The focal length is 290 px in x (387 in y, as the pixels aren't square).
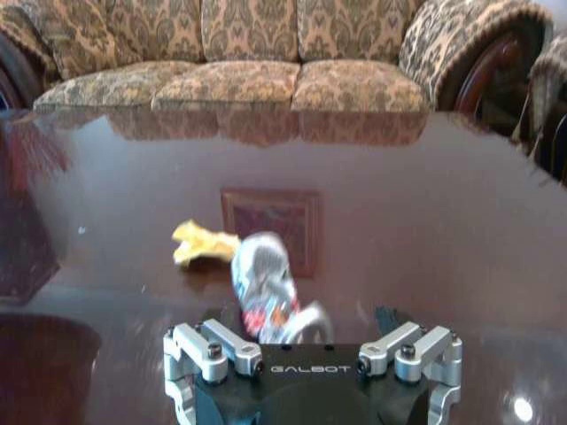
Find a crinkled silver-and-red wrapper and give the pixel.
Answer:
(266,283)

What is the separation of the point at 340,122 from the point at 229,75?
0.679 metres

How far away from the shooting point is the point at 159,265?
361 millimetres

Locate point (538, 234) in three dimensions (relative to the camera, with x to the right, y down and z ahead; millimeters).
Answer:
(343, 18, 389)

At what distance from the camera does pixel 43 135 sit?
2.303 feet

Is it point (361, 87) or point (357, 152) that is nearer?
point (357, 152)

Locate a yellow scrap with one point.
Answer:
(202, 243)

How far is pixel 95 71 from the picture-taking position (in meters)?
1.380

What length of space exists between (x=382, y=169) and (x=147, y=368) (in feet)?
1.442

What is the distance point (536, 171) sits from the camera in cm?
51.3

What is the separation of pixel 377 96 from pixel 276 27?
748 millimetres

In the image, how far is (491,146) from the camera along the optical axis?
58.9 cm

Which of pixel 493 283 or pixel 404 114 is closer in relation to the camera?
pixel 493 283

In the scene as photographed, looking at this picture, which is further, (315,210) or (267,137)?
(267,137)

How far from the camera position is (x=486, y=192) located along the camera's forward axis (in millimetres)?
465

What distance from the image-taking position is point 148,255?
1.232 ft

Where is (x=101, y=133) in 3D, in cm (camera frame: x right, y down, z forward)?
(-45.4, -15.4, 70.7)

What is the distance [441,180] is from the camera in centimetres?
49.5

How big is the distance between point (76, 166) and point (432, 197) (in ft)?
2.193
